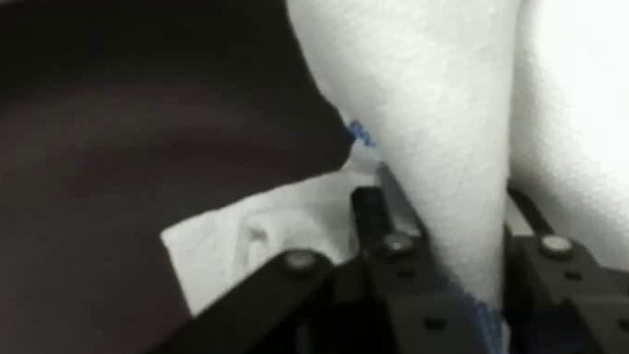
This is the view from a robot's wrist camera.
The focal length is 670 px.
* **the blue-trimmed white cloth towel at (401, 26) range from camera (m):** 0.128
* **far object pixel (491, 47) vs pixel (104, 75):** pixel (104, 75)
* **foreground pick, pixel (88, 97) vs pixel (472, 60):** pixel (472, 60)
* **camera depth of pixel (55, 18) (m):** 0.177
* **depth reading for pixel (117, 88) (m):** 0.200
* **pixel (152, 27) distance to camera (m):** 0.181
